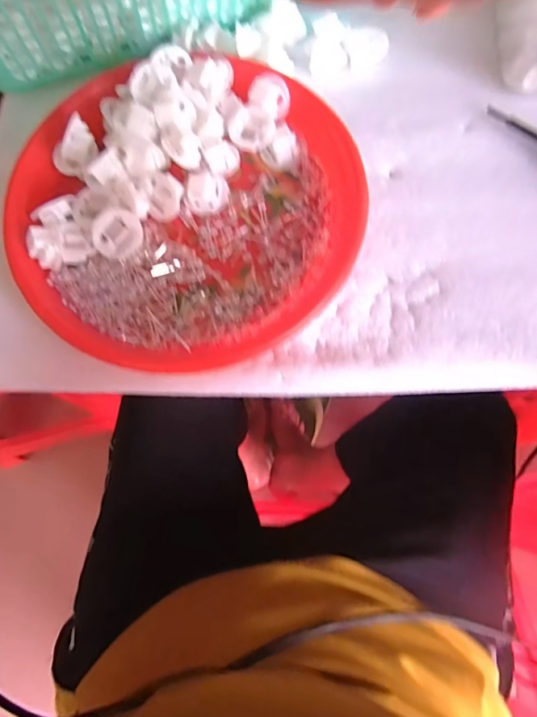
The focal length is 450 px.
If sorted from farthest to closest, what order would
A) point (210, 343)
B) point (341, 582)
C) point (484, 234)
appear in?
point (341, 582)
point (484, 234)
point (210, 343)

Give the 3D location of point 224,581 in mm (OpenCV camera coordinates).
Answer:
(-37, 173, 376)

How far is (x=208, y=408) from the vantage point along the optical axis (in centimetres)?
53.4

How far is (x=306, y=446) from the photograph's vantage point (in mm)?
926

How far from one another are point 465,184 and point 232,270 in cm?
17.9

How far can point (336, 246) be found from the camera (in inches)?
11.72

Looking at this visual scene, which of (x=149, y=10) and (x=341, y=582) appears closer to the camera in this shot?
(x=149, y=10)

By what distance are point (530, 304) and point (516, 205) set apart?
72mm

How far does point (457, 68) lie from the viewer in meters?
0.346

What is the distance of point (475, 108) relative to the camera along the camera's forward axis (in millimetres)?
342

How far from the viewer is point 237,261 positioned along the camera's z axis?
30.2 centimetres

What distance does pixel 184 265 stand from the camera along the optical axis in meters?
0.299

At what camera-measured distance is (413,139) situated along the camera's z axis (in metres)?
0.337

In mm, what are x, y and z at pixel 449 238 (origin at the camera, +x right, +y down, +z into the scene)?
(122, -84, 317)

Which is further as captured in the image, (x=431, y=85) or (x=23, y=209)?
(x=431, y=85)

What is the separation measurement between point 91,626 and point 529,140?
0.538 meters

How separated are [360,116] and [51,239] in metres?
0.245

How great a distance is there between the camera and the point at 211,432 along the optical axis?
52.7cm

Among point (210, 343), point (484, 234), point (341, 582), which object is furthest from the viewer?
point (341, 582)

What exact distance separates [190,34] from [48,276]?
0.219 meters

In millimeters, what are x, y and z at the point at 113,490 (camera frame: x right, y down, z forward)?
(-168, 138, 487)

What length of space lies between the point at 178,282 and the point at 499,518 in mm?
421

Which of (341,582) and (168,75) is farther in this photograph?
(341,582)
